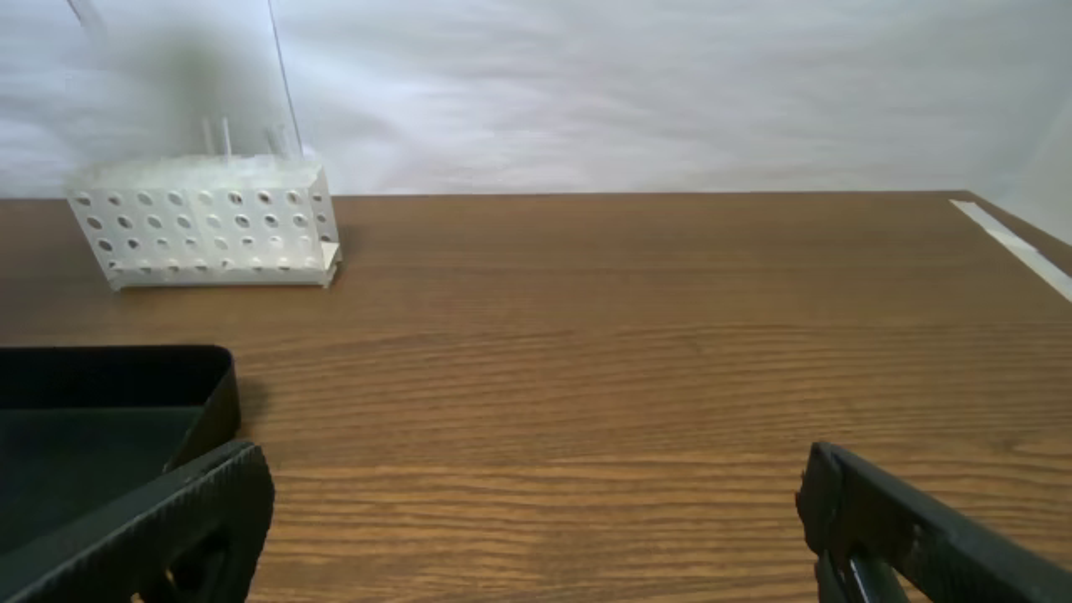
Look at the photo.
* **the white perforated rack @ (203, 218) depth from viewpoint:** 41.8 centimeters
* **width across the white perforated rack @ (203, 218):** 10.2 centimeters
